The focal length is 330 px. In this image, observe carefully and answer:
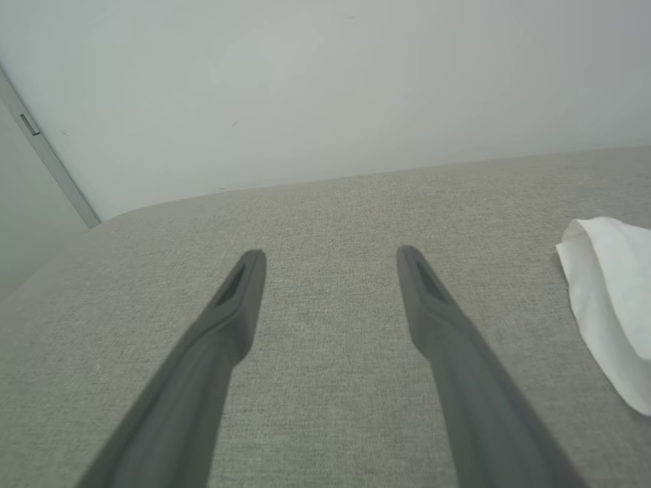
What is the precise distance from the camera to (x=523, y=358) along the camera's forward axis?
0.162 meters

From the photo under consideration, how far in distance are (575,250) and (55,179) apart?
75.6 centimetres

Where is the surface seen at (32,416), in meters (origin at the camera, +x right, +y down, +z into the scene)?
(-0.172, 0.102, 0.200)

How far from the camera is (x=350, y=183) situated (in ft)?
1.255

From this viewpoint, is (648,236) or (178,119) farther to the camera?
(178,119)

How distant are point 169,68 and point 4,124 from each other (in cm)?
27.7

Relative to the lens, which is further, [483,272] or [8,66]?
[8,66]

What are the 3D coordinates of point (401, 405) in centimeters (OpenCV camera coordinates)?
(3.6, 7.7, 15.8)

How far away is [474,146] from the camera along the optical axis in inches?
20.28

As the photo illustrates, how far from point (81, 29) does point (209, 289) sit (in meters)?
0.492

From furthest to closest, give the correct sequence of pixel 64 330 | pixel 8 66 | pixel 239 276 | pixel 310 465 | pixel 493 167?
pixel 8 66 → pixel 493 167 → pixel 64 330 → pixel 310 465 → pixel 239 276

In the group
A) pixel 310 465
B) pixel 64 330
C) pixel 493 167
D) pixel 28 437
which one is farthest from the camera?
pixel 493 167

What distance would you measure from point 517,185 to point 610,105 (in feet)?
1.096

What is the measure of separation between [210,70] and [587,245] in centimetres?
52.1

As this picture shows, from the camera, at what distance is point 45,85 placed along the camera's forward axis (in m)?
0.532

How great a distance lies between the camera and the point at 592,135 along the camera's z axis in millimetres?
482

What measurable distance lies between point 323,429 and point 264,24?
0.498m

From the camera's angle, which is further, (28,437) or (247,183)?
(247,183)

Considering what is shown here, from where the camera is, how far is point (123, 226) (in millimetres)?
405

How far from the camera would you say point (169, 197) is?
63.5 centimetres

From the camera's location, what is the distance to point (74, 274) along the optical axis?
32.9 centimetres

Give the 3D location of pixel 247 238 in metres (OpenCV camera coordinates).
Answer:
(-0.070, -0.006, 0.309)

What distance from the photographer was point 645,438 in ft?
0.408
